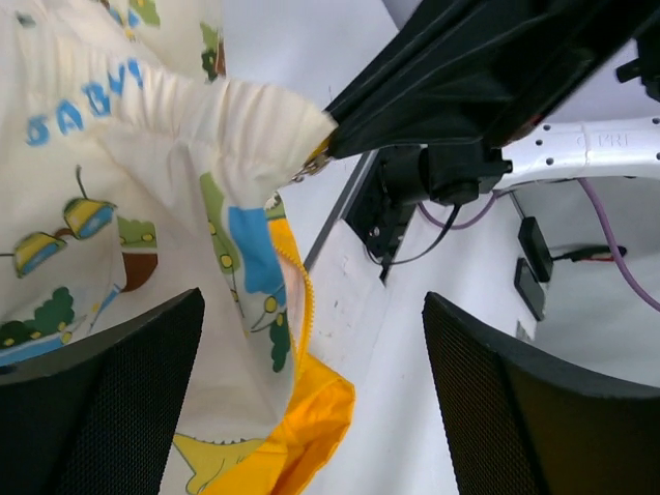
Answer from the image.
Looking at this photo, what's the depth of pixel (604, 361) (cm)? Digits only.
Answer: 128.3
Find the depth of pixel (287, 463). In cm, please. Digits only.
Answer: 32.7
depth of pixel (353, 253)
In cm, please. Digits only.
Answer: 46.0
Which of these two is further from the camera: pixel (515, 118), pixel (646, 164)?
Answer: pixel (646, 164)
what depth is pixel (551, 130) at
In cm, please. Digits only.
Answer: 40.2
